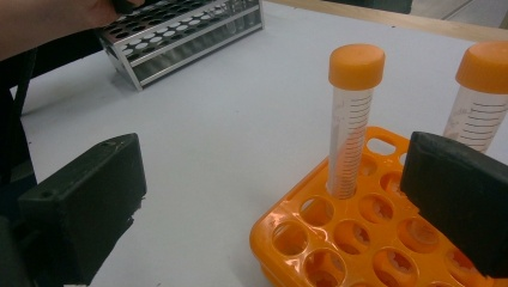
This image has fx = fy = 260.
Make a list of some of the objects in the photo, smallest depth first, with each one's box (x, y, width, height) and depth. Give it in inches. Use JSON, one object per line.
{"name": "orange-capped centrifuge tube", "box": [443, 41, 65, 111], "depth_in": 3.7}
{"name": "orange-capped centrifuge tube", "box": [327, 44, 58, 155], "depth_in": 3.9}
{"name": "orange tube rack", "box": [250, 127, 258, 160], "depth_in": 5.2}
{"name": "metal test tube rack", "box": [98, 0, 166, 91], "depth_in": 13.9}

